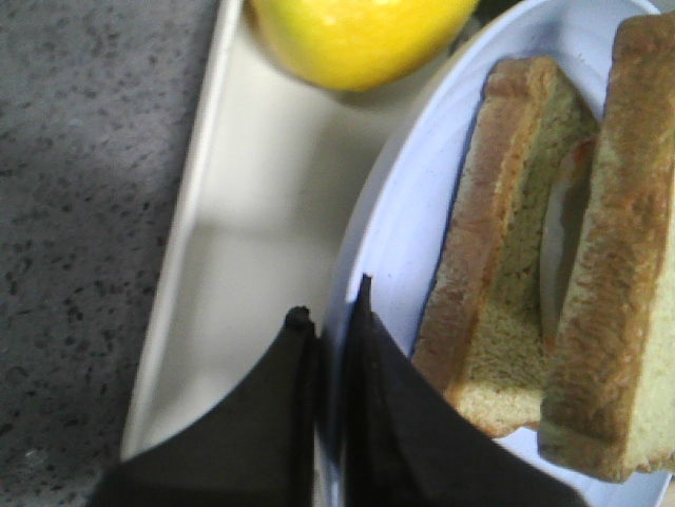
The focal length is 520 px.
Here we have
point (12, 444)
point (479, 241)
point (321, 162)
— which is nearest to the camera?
point (12, 444)

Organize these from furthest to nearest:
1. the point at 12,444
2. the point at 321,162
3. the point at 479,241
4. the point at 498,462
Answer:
the point at 321,162
the point at 479,241
the point at 12,444
the point at 498,462

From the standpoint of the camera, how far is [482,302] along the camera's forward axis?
0.151 metres

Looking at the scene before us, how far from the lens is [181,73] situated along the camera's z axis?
152 mm

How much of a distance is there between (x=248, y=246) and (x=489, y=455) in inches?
4.35

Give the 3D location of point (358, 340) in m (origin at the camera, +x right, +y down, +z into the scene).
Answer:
(0.004, 0.022, 0.104)

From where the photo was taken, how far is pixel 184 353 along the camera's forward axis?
149mm

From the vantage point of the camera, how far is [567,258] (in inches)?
6.36

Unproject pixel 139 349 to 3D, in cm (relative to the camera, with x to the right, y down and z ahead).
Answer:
(-5.5, 3.3, 14.3)

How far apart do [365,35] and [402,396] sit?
0.322ft

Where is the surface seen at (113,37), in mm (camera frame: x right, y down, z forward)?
(-60, -52, 140)

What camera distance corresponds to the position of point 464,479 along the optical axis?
6.0cm

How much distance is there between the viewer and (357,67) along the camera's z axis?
0.145m

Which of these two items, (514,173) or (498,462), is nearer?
(498,462)

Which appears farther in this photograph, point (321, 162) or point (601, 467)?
point (321, 162)

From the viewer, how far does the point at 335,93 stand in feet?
0.618

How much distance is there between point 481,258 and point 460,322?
0.065 feet

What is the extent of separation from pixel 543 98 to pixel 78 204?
13.5 cm

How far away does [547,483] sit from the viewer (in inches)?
2.42

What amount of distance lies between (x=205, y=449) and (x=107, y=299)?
8.6cm

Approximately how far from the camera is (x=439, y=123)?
15.1 centimetres

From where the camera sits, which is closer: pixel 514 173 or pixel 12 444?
pixel 12 444

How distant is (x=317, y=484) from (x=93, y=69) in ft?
0.380
